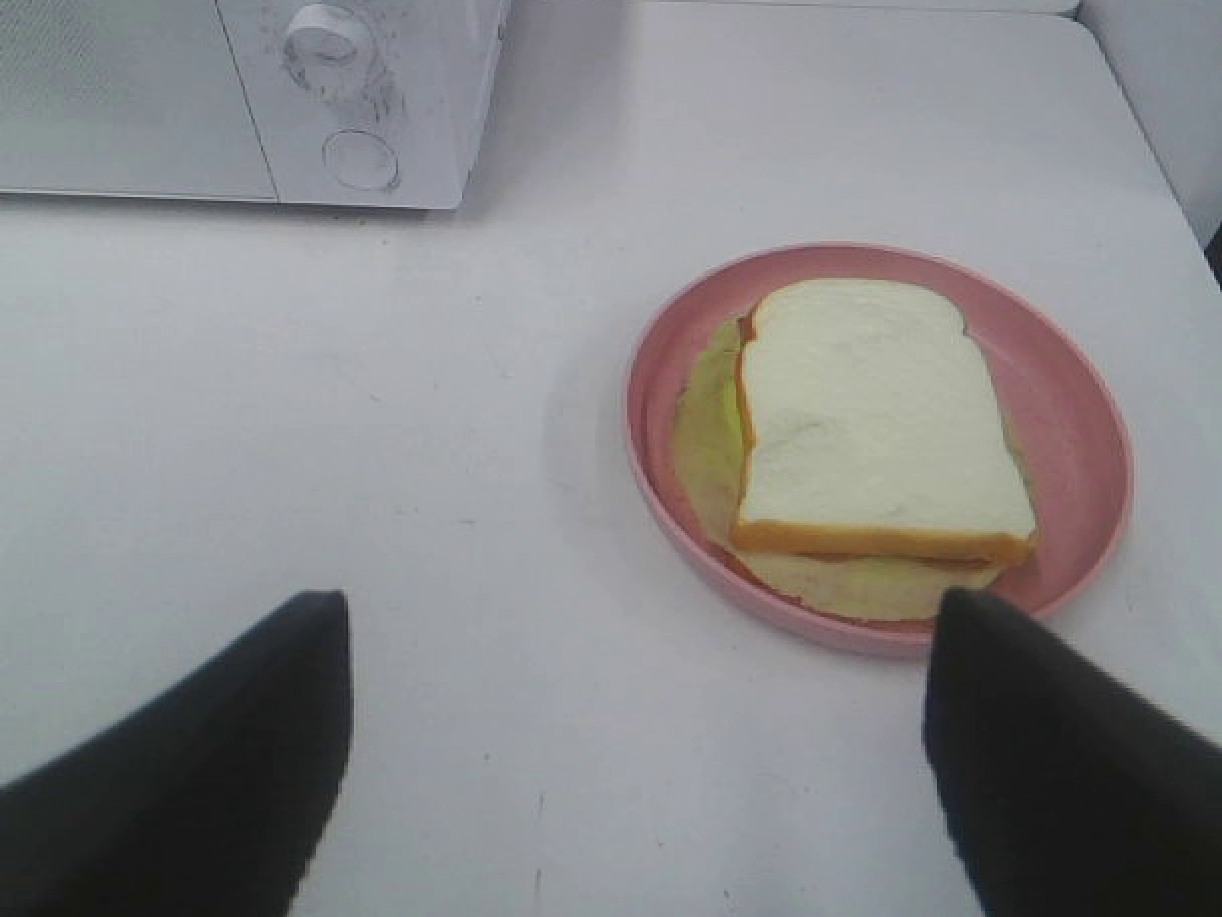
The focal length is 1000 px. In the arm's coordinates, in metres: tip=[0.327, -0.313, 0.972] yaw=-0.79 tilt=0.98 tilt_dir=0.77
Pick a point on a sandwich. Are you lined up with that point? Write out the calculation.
Sandwich: pixel (871, 431)
Spot straight below the gripper: below the picture
Error right in the picture ≈ 0.099 m
Error up in the picture ≈ 0.172 m
Picture right, in the arm's axes = (cos(yaw), sin(yaw)) = (cos(-0.79), sin(-0.79)) = (0.704, -0.710)
Picture up, in the arm's axes = (-sin(yaw), cos(yaw)) = (0.710, 0.704)
Move = error right · picture right + error up · picture up = 0.099 · (0.704, -0.710) + 0.172 · (0.710, 0.704) = (0.192, 0.051) m
New position = tip + move = (0.327, -0.313) + (0.192, 0.051) = (0.519, -0.262) m
Length of the move = √(0.192² + 0.051²) = 0.199 m
Lined up (within 0.02 m)? 0.199 ≥ 0.02, so no
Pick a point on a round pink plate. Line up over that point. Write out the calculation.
Round pink plate: pixel (1078, 411)
Spot straight below the gripper: below the picture
Error right in the picture ≈ 0.203 m
Error up in the picture ≈ 0.208 m
Picture right, in the arm's axes = (cos(yaw), sin(yaw)) = (cos(-0.79), sin(-0.79)) = (0.704, -0.710)
Picture up, in the arm's axes = (-sin(yaw), cos(yaw)) = (0.710, 0.704)
Move = error right · picture right + error up · picture up = 0.203 · (0.704, -0.710) + 0.208 · (0.710, 0.704) = (0.291, 0.002) m
New position = tip + move = (0.327, -0.313) + (0.291, 0.002) = (0.618, -0.311) m
Length of the move = √(0.291² + 0.002²) = 0.291 m
Lined up before the move (within 0.02 m)? 0.291 ≥ 0.02, so no
